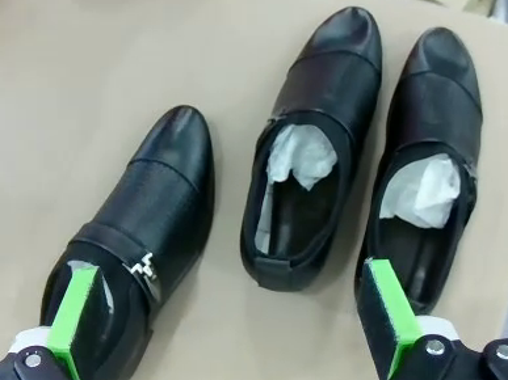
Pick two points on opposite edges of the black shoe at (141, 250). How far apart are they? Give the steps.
Real size ~ 9.1 cm
Edge pixels: (89, 221), (184, 275)
Size in the image = sqrt((184 - 89)**2 + (275 - 221)**2) = 109 px
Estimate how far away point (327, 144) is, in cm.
36.2
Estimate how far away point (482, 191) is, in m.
0.38
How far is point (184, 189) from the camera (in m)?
0.40
